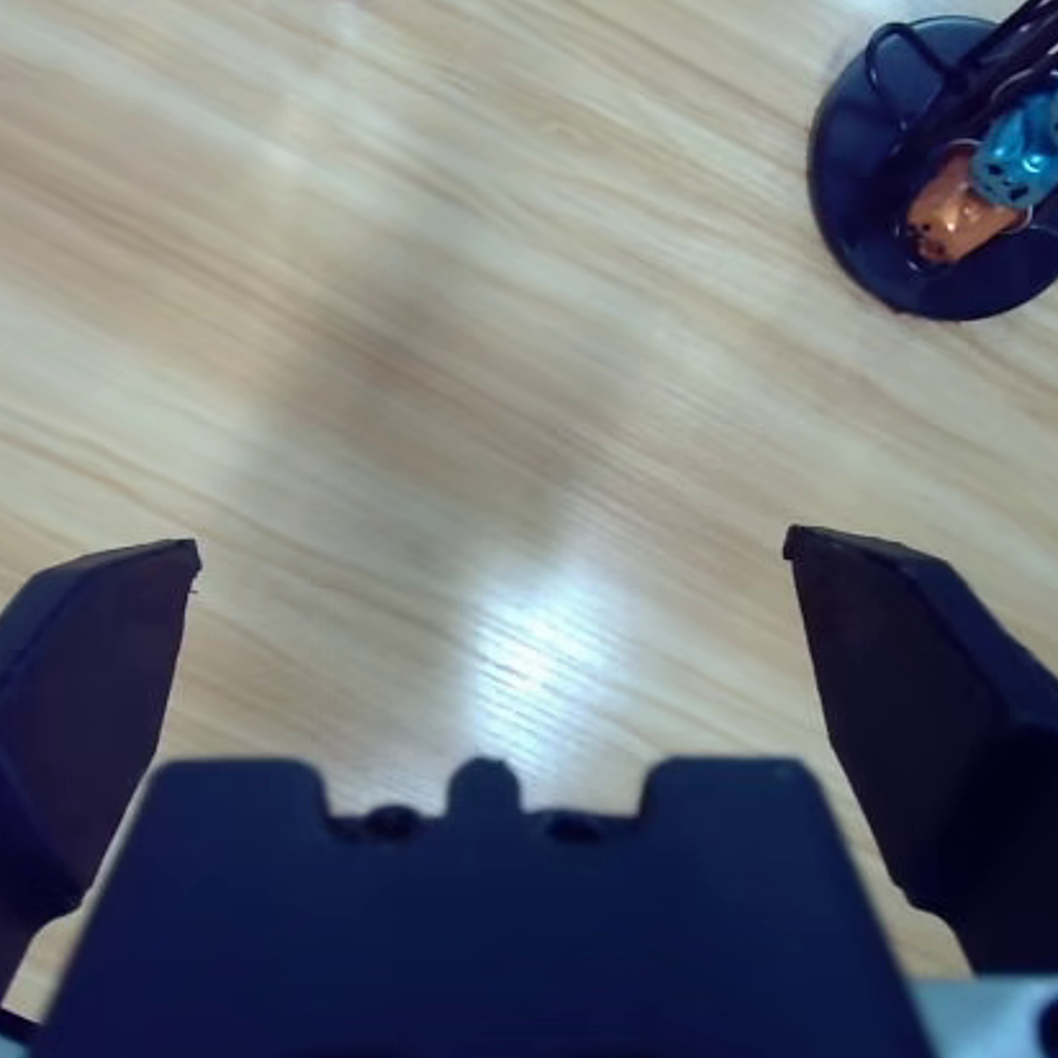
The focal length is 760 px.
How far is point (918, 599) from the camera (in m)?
0.087
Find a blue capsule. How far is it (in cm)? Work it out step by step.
Location: (1020, 163)
Opposite edges: (994, 121), (1054, 185)
Size in pixels = sqrt((1054 - 994)**2 + (185 - 121)**2) = 88 px
Physical size ~ 2.5 cm
Distance = focal length * physical size / size in pixels = 760 * 2.5 / 88 = 21.6 cm
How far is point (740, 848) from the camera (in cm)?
5.2
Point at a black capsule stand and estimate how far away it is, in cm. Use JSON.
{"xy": [928, 83], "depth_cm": 27.4}
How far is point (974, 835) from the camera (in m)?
0.078
